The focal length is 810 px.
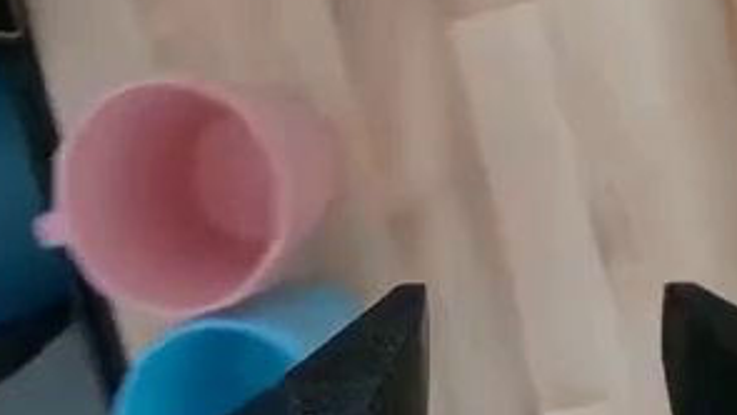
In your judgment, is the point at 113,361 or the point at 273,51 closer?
the point at 273,51

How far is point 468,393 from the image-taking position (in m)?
0.384

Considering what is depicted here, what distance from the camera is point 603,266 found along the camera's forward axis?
361mm

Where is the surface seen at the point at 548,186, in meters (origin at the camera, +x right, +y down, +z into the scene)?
(0.083, -0.010, 0.362)

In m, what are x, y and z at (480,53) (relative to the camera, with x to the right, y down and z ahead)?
(0.052, -0.070, 0.361)

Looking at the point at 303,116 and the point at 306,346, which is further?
the point at 303,116

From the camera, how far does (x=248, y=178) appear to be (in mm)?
393

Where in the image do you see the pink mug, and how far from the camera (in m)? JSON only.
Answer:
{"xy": [186, 196], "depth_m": 0.387}

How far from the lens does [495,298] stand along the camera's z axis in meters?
0.374

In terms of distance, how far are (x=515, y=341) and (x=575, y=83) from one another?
123 mm

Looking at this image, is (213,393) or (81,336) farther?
(81,336)

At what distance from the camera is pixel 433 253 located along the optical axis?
37.8 centimetres

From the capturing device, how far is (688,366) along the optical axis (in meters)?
0.092

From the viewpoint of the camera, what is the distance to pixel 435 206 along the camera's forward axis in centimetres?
37.5

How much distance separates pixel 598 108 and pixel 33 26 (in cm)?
27.2

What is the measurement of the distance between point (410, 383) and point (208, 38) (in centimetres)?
32.6

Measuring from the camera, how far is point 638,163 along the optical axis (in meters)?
0.351
